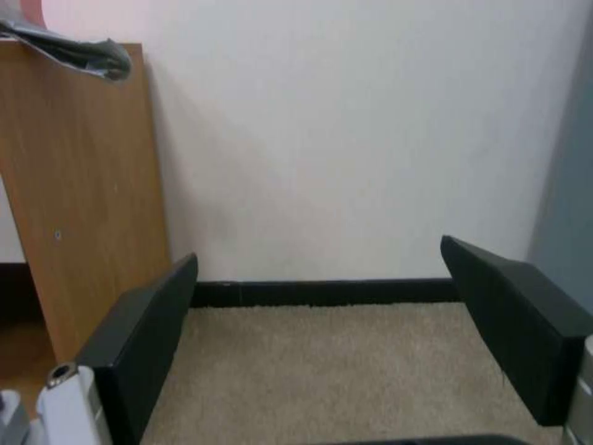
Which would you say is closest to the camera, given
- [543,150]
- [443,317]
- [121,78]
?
[121,78]

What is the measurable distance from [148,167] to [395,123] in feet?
1.643

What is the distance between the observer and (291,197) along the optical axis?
0.680 m

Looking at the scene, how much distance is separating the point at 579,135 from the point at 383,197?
0.369 m

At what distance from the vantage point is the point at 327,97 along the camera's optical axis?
60.6 centimetres

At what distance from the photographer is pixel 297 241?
2.367 ft

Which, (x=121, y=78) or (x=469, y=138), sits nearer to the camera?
(x=121, y=78)

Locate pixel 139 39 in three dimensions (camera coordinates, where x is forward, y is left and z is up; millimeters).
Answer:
(561, 297, 261)

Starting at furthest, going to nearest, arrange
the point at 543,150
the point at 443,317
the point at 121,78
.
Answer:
the point at 443,317
the point at 543,150
the point at 121,78

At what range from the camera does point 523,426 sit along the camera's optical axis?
558 mm

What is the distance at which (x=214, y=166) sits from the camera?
650 millimetres

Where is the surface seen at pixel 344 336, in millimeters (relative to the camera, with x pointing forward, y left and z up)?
(710, -113, -200)

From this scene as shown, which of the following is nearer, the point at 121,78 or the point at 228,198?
the point at 121,78

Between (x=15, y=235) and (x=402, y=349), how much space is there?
0.684m

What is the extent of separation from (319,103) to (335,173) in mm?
120

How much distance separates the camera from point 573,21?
0.563 m

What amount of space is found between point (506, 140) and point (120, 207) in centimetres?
76.2

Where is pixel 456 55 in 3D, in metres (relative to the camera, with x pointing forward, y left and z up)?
(0.581, -0.310, 0.245)

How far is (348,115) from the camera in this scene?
0.619 metres

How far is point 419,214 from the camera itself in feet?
2.304

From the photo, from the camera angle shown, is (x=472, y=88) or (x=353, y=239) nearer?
(x=472, y=88)

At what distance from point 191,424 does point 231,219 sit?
32.4 cm

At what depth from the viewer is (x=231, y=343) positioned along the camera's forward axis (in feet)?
2.207
